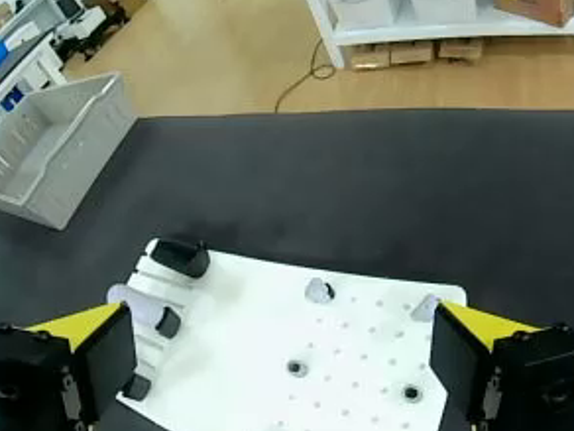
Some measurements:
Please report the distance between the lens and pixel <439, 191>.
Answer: 32.0 cm
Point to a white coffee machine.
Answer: no white coffee machine in this image
